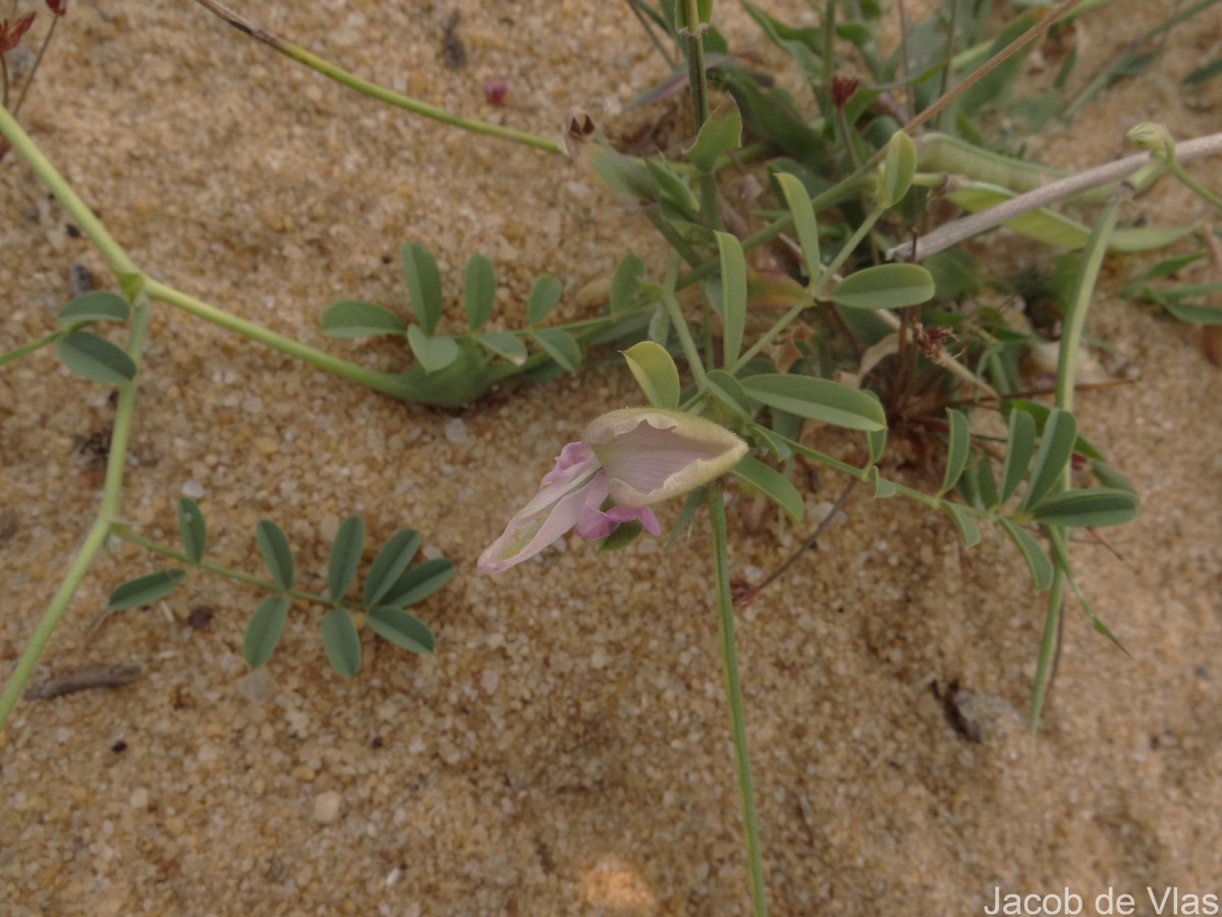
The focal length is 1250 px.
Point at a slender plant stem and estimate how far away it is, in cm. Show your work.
Pixel: (1064, 405)
Edges: (1032, 739), (1112, 200)
Span in pixels = √((1112 - 1032)² + (739 - 200)²) = 545 px
Actual span ≈ 6.4 cm
Distance = focal length · actual span / span in pixels = 1250 · 6.4 / 545 = 14.7 cm
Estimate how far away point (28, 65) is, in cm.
15.9
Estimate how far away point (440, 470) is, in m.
0.161
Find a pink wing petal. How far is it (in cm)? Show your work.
Pixel: (546, 509)
Edges: (490, 573), (595, 457)
Span in pixels = √((595 - 490)² + (573 - 457)²) = 156 px
Actual span ≈ 1.4 cm
Distance = focal length · actual span / span in pixels = 1250 · 1.4 / 156 = 11.2 cm
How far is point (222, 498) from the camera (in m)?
0.154
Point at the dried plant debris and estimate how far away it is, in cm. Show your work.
Pixel: (84, 681)
Edges: (24, 693), (140, 670)
Span in pixels = √((140 - 24)² + (693 - 670)²) = 118 px
Actual span ≈ 1.4 cm
Distance = focal length · actual span / span in pixels = 1250 · 1.4 / 118 = 14.8 cm
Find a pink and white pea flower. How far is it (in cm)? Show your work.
Pixel: (616, 476)
Edges: (477, 567), (723, 427)
Span in pixels = √((723 - 477)² + (567 - 427)²) = 283 px
Actual span ≈ 2.5 cm
Distance = focal length · actual span / span in pixels = 1250 · 2.5 / 283 = 11.0 cm
